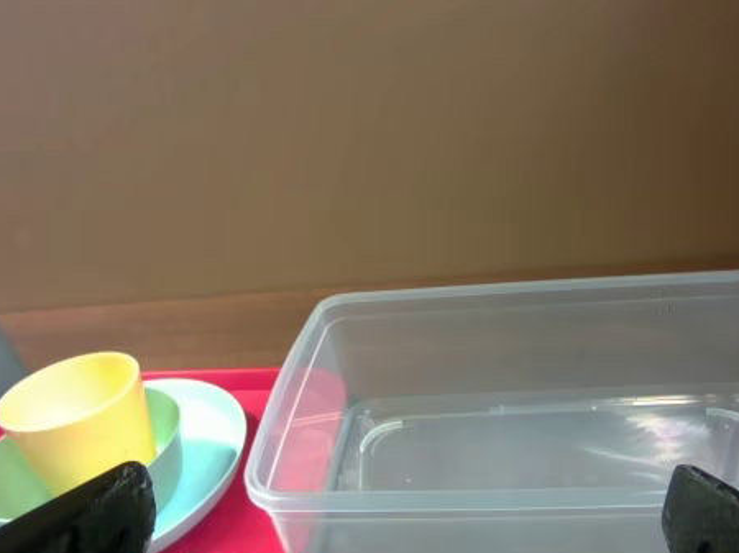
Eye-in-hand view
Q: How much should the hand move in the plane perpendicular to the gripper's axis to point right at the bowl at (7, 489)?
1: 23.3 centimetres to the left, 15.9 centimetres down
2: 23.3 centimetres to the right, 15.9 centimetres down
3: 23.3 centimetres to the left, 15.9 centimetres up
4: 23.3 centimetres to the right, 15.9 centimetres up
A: 1
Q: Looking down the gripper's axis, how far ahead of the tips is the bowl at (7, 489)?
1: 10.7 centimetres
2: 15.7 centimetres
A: 2
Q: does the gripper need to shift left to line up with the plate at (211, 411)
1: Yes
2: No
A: 1
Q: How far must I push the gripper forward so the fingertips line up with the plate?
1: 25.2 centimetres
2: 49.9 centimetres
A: 1
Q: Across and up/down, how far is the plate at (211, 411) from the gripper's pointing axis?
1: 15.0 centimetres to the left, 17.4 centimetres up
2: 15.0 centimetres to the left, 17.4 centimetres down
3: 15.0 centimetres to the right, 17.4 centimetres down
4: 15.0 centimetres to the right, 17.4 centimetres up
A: 2
